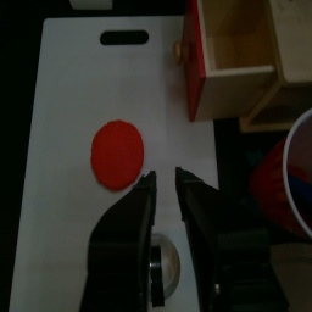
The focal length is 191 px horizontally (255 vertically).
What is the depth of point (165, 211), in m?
0.23
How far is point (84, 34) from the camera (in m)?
0.29
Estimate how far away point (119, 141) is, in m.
0.24
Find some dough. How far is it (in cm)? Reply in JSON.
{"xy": [118, 155], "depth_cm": 23.8}
